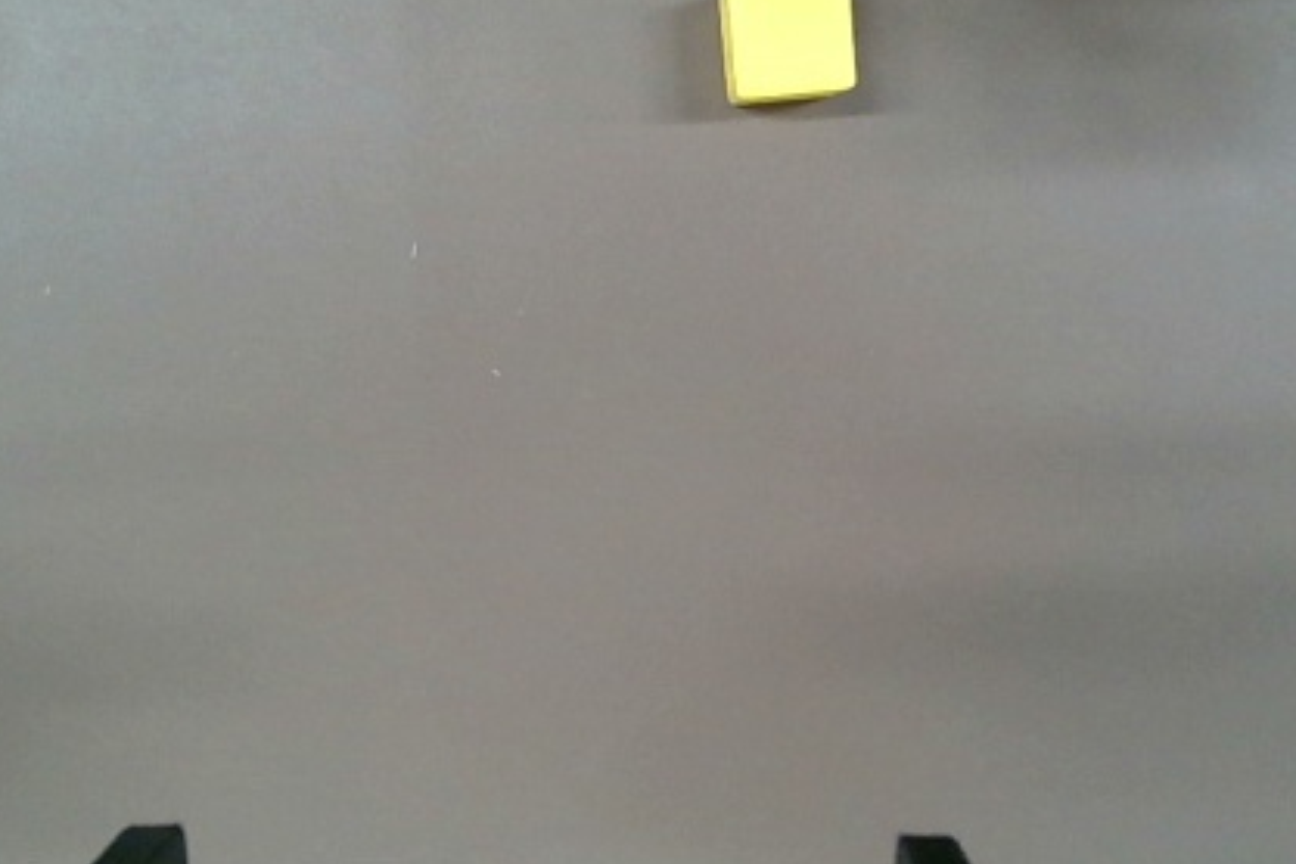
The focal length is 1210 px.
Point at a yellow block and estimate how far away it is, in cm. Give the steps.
Pixel: (787, 32)
Edges: (720, 43), (856, 29)
Size in pixels = √((856 − 720)² + (43 − 29)²) = 137 px
True size ≈ 5.5 cm
Distance from the camera = focal length × true size ÷ size in pixels = 1210 × 5.5 ÷ 137 = 48.6 cm
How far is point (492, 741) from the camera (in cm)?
60.5
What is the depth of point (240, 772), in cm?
61.0
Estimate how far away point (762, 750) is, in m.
0.605
